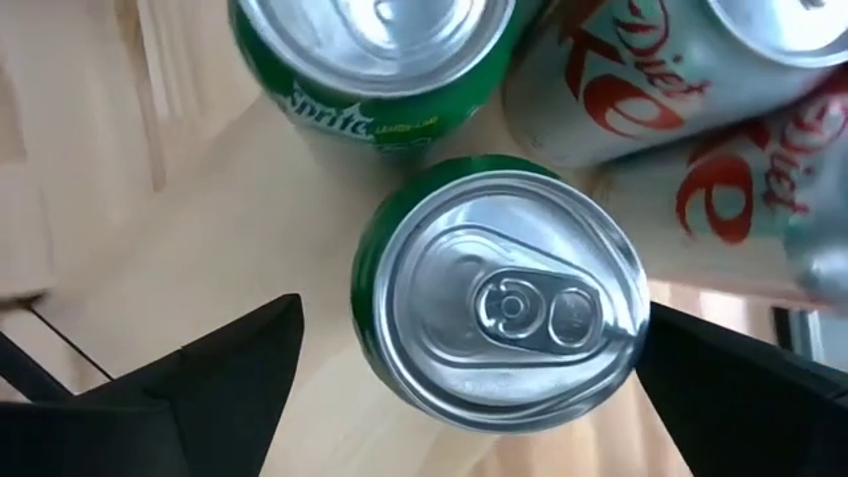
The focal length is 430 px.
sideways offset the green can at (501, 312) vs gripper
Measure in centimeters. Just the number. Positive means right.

+0.3

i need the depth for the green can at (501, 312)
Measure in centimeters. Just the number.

8.7

